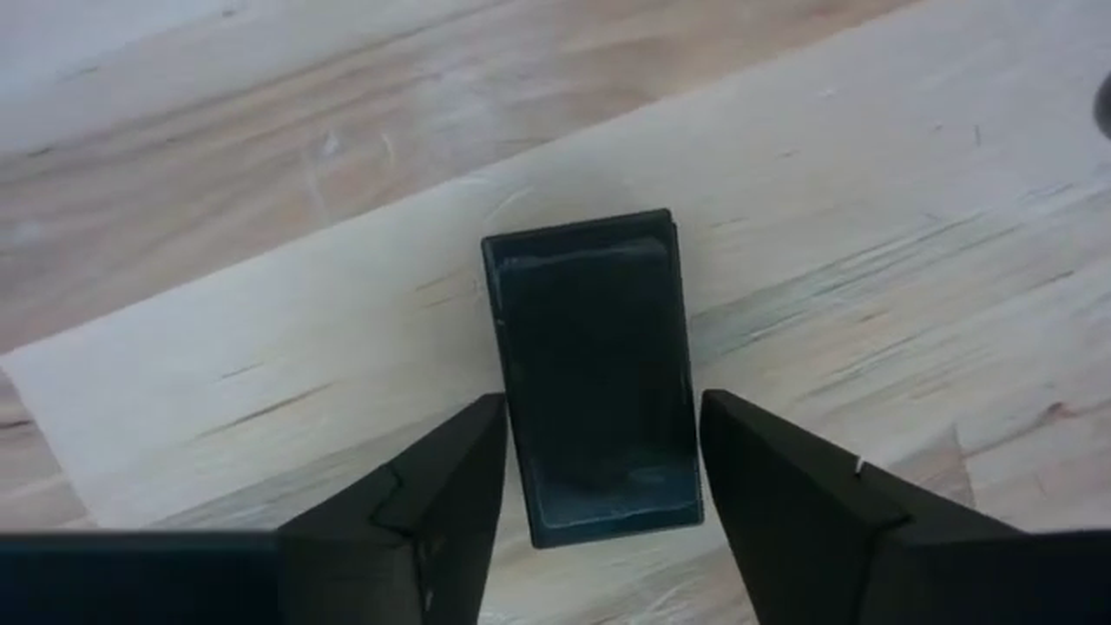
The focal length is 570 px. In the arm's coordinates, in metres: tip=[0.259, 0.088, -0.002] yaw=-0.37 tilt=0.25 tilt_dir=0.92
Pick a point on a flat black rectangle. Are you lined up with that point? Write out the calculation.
Flat black rectangle: at (592, 375)
Spot straight below the gripper: (611, 417)
Offset right in the image ≈ -0.005 m
Offset up in the image ≈ 0.010 m
Image right, in the arm's axes = (cos(yaw), sin(yaw)) = (cos(-0.37), sin(-0.37)) = (0.932, -0.362)
Image up, in the arm's axes = (-sin(yaw), cos(yaw)) = (0.362, 0.932)
Move = offset right × image right + offset up × image up = -0.005 × (0.932, -0.362) + 0.010 × (0.362, 0.932) = (-0.001, 0.011) m
New position = tip + move = (0.259, 0.088) + (-0.001, 0.011) = (0.258, 0.099) m
Distance to move = √((-0.001)² + 0.011²) = 0.011 m
Lined up (within 0.02 m)? 0.011 < 0.02, so yes
